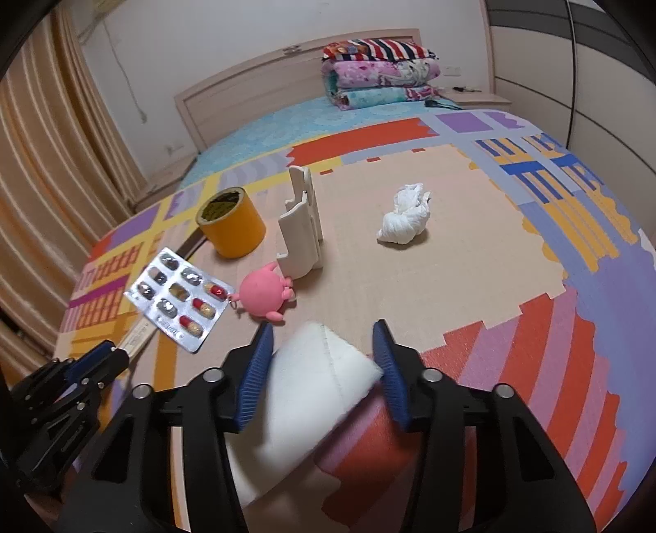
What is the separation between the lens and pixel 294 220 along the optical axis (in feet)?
0.42

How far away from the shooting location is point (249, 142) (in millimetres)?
1232

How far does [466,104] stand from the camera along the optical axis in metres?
1.20

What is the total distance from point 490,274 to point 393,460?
0.395 feet

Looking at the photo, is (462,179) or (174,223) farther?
(174,223)

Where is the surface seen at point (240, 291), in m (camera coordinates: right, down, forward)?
(-0.054, 0.015, 0.151)

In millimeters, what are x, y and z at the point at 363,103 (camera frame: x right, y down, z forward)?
(195, -889, 1147)

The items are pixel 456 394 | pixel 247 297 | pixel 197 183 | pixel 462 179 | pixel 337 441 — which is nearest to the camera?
pixel 456 394

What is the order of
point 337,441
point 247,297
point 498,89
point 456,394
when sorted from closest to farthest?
point 456,394
point 337,441
point 247,297
point 498,89

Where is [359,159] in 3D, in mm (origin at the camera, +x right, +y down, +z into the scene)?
(34, -114, 246)

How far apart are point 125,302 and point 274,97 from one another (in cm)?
174.3

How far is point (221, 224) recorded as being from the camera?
173 mm

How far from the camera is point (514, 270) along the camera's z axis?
0.428 feet

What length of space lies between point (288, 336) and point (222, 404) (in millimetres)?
80

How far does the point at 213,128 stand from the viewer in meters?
1.52

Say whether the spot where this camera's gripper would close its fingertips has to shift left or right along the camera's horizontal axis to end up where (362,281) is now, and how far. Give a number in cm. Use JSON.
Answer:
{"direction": "right", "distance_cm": 2.1}

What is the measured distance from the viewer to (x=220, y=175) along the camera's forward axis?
12.33 inches

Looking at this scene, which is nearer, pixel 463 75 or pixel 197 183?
pixel 197 183

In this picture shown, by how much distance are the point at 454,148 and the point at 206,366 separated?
0.988 ft

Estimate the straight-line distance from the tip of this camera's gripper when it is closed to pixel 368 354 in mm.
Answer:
23

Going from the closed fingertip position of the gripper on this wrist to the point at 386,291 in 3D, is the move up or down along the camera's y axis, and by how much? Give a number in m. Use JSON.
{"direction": "up", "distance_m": 0.022}

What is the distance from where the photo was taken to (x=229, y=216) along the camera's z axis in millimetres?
173

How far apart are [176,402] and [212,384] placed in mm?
16

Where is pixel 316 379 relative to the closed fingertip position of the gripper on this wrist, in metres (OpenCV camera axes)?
(-0.005, 0.006, -0.040)

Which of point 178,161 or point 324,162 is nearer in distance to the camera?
point 324,162

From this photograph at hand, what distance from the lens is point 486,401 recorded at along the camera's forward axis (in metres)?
0.06

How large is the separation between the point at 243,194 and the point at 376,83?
52.64 inches
